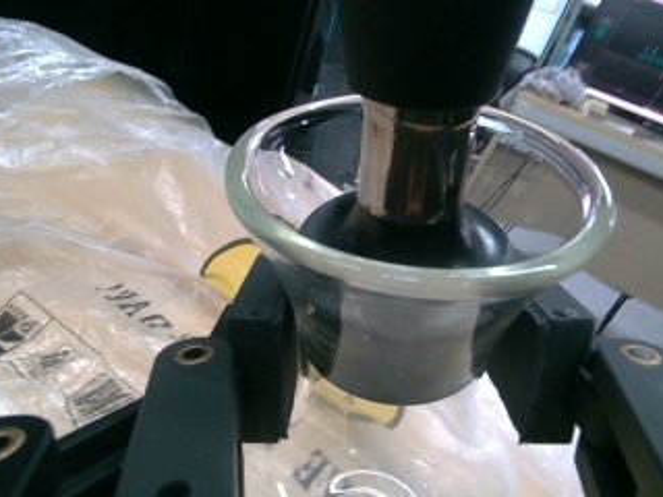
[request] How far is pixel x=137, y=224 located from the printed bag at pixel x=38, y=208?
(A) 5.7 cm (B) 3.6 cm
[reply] A
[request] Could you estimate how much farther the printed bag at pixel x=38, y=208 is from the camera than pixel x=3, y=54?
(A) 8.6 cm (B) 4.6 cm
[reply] B
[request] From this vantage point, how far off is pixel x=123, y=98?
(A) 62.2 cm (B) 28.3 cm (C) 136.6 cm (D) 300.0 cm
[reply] B
